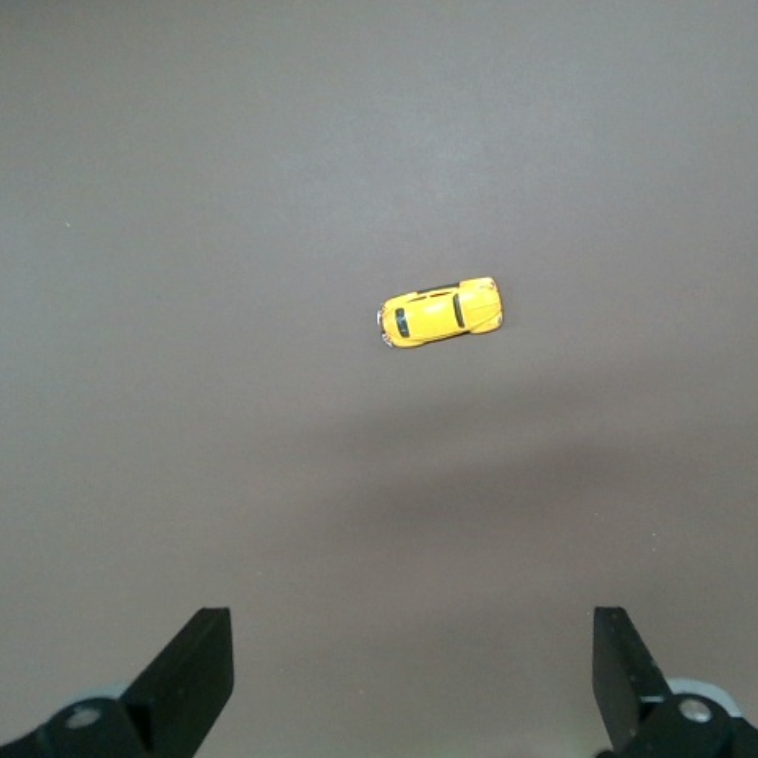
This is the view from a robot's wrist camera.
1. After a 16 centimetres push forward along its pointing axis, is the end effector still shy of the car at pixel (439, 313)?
Yes
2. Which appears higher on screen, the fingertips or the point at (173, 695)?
The fingertips
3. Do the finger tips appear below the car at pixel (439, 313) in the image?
Yes
